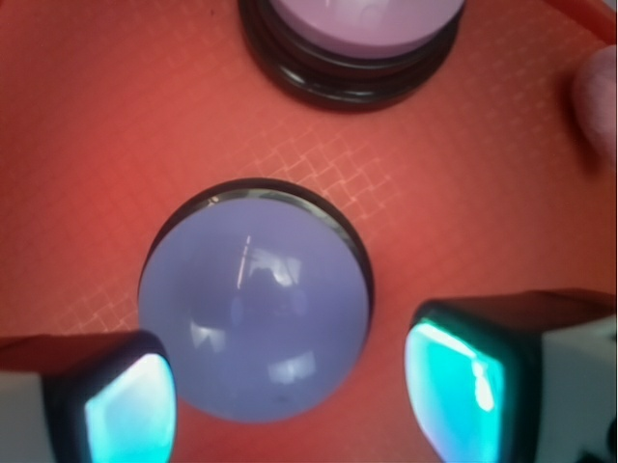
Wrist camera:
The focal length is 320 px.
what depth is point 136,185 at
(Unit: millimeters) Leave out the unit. 123
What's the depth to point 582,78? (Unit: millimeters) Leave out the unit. 115
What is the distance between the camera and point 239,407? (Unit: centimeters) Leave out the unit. 9.5
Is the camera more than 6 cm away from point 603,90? Yes
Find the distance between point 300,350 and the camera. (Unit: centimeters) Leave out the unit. 9.5
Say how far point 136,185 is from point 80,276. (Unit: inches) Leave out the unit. 1.7
